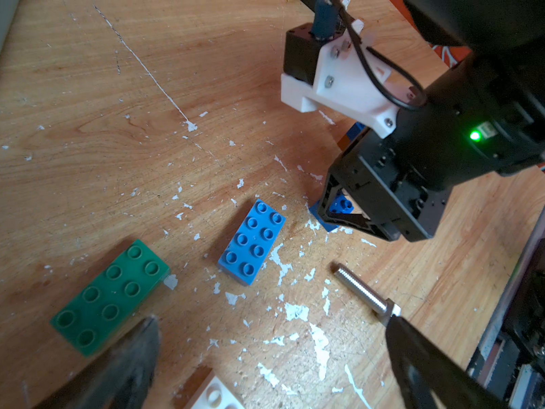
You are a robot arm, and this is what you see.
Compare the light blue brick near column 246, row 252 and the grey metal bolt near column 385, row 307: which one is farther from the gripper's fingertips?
grey metal bolt
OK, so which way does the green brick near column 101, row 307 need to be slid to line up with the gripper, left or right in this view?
right
